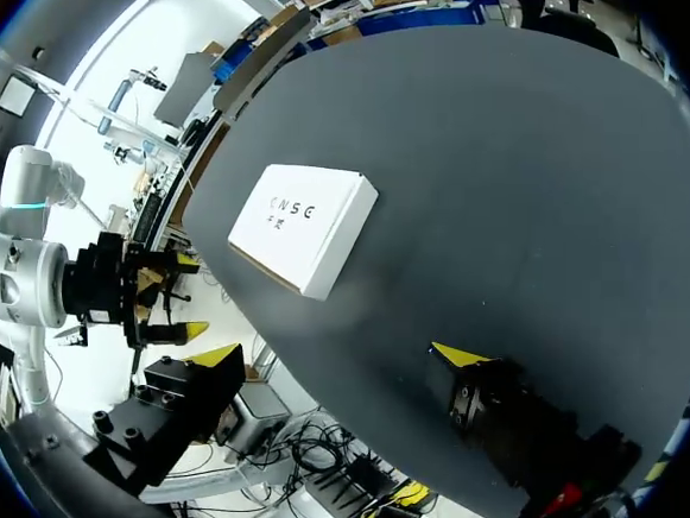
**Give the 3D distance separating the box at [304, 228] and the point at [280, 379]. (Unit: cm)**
Close to 107.3 centimetres.

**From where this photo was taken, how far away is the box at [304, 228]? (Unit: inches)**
Its depth is about 10.5 inches.

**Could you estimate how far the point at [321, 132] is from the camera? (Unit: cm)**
About 39.1 centimetres.

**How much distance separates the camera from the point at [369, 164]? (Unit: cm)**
30.5 centimetres.

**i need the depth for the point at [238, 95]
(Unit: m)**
Approximately 1.512 metres.

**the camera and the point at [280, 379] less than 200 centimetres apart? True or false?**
true

